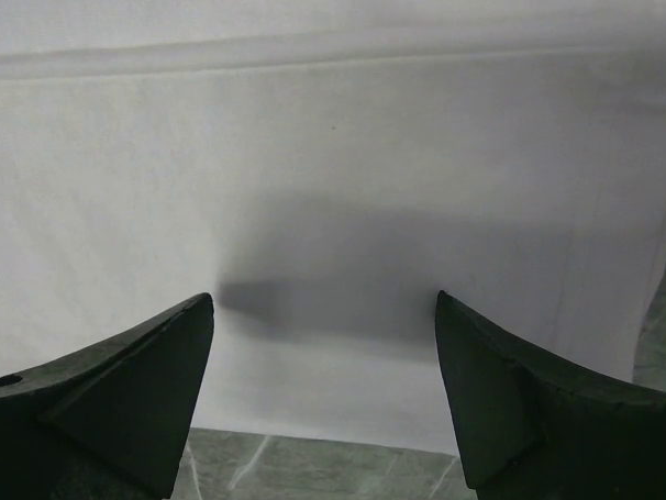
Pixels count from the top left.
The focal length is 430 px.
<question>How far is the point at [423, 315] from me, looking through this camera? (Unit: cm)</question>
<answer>15.3</answer>
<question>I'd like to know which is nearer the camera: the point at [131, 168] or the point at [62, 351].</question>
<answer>point at [131, 168]</answer>
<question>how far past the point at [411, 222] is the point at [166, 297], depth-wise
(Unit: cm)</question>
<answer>2.3</answer>
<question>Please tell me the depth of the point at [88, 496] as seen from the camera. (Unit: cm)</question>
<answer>7.8</answer>
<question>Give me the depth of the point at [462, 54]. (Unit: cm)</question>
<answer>11.8</answer>
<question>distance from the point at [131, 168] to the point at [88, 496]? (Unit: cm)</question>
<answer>10.0</answer>
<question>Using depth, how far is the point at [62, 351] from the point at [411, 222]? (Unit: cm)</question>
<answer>15.3</answer>
